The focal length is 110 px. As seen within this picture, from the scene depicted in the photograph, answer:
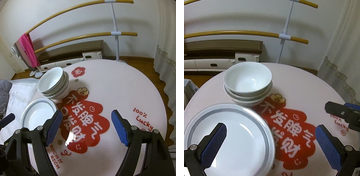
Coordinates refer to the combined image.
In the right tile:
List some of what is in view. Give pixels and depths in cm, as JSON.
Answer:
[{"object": "rack", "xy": [284, 36], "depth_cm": 114.3}]

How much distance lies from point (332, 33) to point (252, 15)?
121.9 cm

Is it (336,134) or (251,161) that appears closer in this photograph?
(251,161)

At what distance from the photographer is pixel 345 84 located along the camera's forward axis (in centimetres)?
106.7

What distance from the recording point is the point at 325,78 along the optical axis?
1449mm

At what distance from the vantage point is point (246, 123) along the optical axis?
29.0 centimetres

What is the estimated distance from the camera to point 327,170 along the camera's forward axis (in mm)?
225

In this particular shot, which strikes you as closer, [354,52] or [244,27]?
[354,52]

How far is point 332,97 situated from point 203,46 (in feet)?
5.05

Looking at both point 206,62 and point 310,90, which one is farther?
point 206,62

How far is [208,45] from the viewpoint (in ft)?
4.03

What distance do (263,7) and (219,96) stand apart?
133.9cm

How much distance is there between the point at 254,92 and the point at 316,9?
1559 millimetres

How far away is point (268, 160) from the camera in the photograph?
0.22 meters

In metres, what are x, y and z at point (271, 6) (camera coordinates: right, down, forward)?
(-0.002, -1.057, 1.140)

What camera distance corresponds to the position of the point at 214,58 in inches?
49.73

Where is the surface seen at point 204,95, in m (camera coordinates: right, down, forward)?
(-0.243, 0.023, 0.341)

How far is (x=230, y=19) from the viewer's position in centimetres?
120.9
